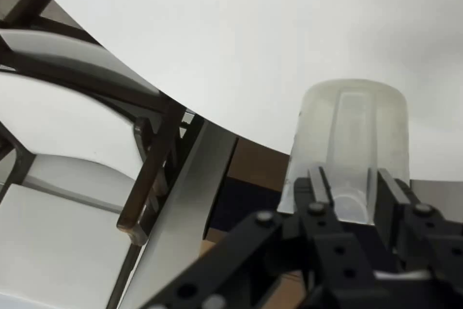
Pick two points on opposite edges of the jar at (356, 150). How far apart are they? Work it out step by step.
Physical size ~ 6.1 cm
Opposite edges: (293, 141), (408, 158)
Apparent size = sqrt((408 - 293)**2 + (158 - 141)**2) = 116 px
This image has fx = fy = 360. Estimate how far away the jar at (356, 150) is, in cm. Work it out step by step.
Depth = focal length * physical size / apparent size = 360 * 6.1 / 116 = 18.9 cm
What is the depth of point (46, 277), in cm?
106.3
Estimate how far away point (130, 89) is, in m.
0.964
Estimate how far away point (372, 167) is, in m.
0.169
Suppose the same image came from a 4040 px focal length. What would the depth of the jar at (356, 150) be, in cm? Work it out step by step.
Depth = focal length * physical size / apparent size = 4040 * 6.1 / 116 = 212.4 cm
